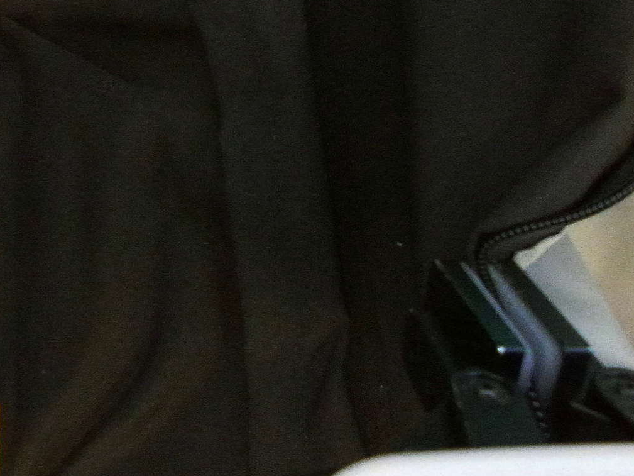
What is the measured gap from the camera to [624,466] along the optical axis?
0.278 ft

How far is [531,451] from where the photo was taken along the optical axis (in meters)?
0.09

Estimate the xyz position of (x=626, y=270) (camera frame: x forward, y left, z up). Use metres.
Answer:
(0.317, -0.135, -0.015)

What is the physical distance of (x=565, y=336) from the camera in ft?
0.43

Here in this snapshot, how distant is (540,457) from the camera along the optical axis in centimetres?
8.5

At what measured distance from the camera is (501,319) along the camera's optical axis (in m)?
0.14

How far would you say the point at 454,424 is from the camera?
0.11 meters

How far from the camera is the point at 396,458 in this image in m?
0.08

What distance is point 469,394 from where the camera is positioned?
11.8 centimetres

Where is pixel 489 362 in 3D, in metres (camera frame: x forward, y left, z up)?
(0.129, -0.032, -0.023)

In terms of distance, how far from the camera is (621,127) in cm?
17.2
